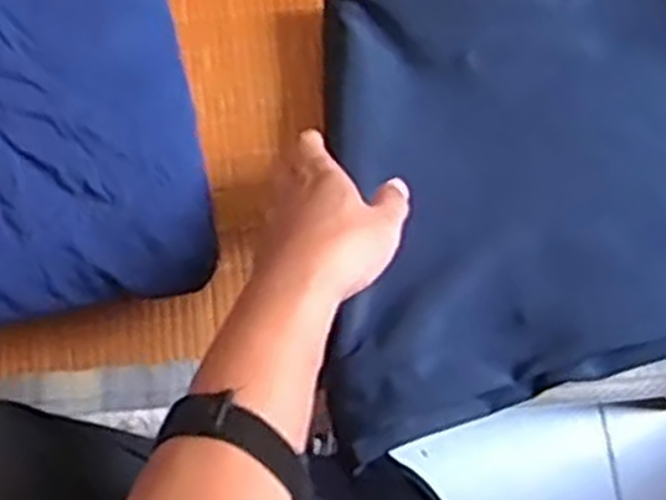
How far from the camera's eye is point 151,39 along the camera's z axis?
638 mm

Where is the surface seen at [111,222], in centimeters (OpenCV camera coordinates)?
(-14.2, -1.8, 60.4)

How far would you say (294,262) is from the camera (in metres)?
0.496

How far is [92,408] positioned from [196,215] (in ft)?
0.469

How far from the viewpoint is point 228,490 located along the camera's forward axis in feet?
1.307

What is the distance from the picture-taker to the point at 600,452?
94.9cm

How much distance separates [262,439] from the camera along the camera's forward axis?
42.6 cm

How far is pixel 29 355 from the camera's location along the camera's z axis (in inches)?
24.73

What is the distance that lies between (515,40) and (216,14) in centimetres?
22.3

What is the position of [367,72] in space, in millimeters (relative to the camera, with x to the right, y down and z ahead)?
(23, -125, 668)

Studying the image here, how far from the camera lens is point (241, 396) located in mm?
428

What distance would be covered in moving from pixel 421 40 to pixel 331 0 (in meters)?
0.073

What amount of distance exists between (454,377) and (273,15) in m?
0.303

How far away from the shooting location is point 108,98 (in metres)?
0.623

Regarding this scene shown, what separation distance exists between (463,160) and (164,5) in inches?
9.12

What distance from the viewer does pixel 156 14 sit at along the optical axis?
0.646 m

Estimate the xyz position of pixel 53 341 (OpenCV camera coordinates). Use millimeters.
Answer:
(-186, 60, 633)
